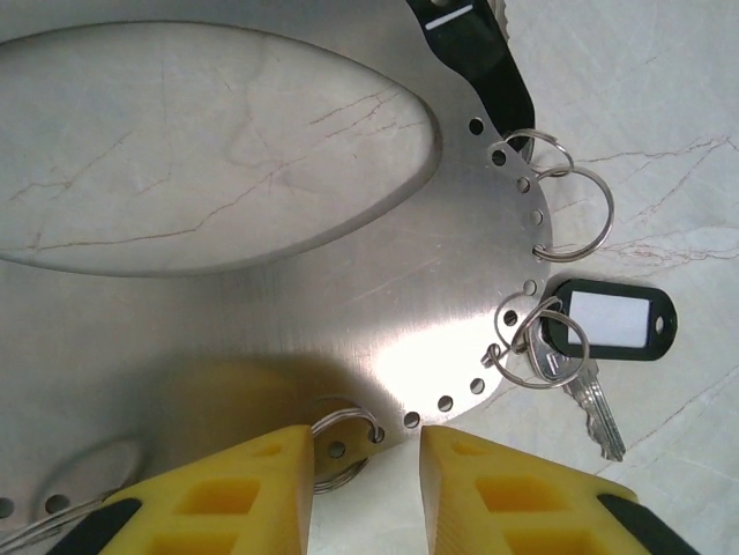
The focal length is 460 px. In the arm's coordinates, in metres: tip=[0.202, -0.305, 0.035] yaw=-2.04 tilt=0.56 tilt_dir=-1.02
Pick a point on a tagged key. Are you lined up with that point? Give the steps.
Tagged key: at (610, 326)
Spot straight below the gripper: (346, 429)
Gap right in the picture ≈ 0.078 m
Gap up in the picture ≈ 0.021 m
Picture right, in the arm's axes = (cos(yaw), sin(yaw)) = (cos(-2.04), sin(-2.04)) = (-0.452, -0.892)
Picture up, in the arm's axes = (-sin(yaw), cos(yaw)) = (0.892, -0.452)
Move = gap right · picture right + gap up · picture up = 0.078 · (-0.452, -0.892) + 0.021 · (0.892, -0.452) = (-0.017, -0.079) m
Target = tip + move = (0.202, -0.305) + (-0.017, -0.079) = (0.185, -0.384) m
Length of the move = √((-0.017)² + (-0.079)²) = 0.081 m
Lined up (within 0.02 m)? 0.081 ≥ 0.02, so no
